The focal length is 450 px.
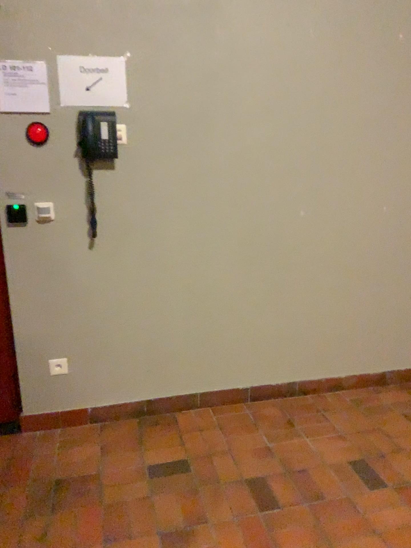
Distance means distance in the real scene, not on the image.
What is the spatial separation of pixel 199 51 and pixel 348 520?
2.12 m

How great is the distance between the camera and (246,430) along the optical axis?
235 centimetres

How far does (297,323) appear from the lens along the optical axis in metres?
2.61

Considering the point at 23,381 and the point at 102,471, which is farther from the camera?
the point at 23,381

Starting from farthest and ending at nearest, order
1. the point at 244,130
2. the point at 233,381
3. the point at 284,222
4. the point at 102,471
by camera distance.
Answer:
the point at 233,381 → the point at 284,222 → the point at 244,130 → the point at 102,471

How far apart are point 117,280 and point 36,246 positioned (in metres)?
0.42

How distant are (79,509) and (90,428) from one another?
545 mm

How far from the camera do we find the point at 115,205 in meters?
2.20

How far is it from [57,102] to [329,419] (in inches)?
82.3

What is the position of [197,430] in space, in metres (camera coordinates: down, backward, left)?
(0.84, -2.35, 0.04)

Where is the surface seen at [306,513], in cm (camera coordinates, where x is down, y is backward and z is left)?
(98, -181, -41)

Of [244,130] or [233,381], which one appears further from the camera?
[233,381]

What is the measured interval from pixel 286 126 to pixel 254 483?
5.60 feet

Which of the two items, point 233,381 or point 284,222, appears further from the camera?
point 233,381

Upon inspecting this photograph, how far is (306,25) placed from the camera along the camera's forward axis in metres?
2.20

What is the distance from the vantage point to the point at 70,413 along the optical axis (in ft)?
7.88

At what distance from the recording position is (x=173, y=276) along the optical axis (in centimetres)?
236

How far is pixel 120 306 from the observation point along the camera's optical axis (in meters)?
2.32

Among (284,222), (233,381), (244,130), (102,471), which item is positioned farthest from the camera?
(233,381)

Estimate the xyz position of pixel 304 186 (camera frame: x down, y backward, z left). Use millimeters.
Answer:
(-435, -2408, -529)

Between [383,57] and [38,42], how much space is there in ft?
5.55

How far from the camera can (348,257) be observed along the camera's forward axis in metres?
2.58

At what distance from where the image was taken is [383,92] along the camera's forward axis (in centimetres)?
238
